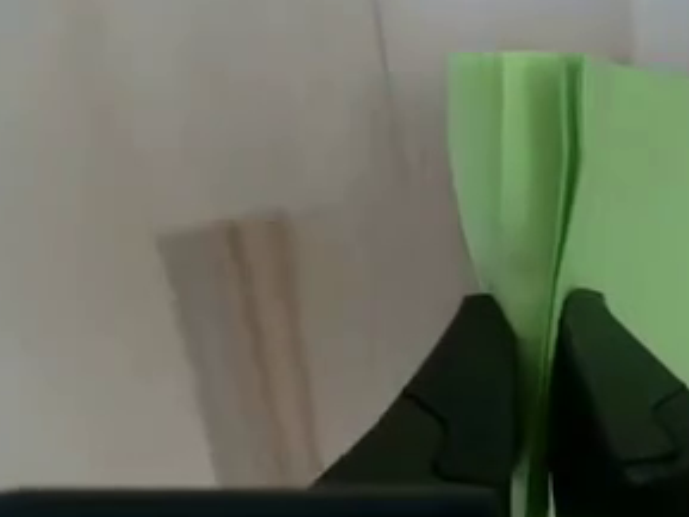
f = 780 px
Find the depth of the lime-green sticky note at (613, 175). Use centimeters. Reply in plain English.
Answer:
From the lens, the lime-green sticky note at (613, 175) is about 12.3 centimeters away.
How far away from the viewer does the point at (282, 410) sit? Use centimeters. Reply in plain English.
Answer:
The range from the camera to the point at (282, 410) is 14.5 centimeters.
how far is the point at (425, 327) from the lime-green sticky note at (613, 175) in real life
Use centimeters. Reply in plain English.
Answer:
The 3D distance between the lime-green sticky note at (613, 175) and the point at (425, 327) comes to 4.4 centimeters.
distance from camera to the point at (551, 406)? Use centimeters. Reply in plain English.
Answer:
In this image, the depth of the point at (551, 406) is roughly 8.1 centimeters.
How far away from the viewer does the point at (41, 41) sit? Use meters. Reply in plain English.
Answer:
The camera is separated from the point at (41, 41) by 0.126 meters.
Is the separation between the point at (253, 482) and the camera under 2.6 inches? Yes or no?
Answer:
No
